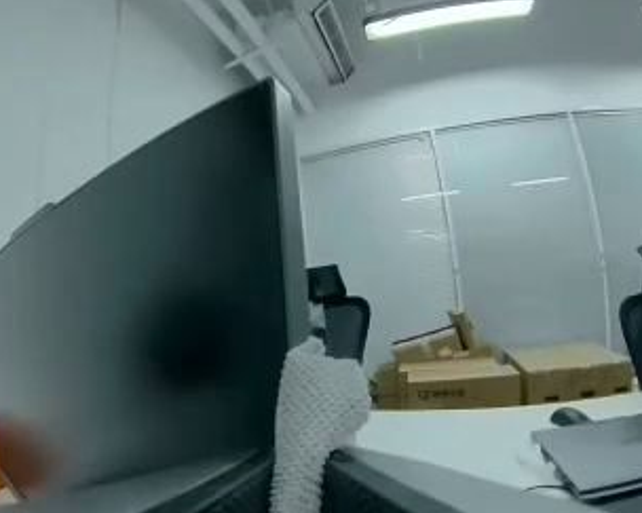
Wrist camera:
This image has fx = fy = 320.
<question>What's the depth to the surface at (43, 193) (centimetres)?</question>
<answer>90.8 centimetres</answer>
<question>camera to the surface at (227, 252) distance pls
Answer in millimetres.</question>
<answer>113 millimetres</answer>
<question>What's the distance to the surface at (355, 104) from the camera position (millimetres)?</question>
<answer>2825 millimetres</answer>
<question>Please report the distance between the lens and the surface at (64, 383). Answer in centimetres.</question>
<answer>16.2 centimetres</answer>
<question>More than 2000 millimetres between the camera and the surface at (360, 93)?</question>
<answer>Yes</answer>
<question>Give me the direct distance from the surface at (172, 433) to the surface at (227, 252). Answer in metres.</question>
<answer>0.084 metres</answer>
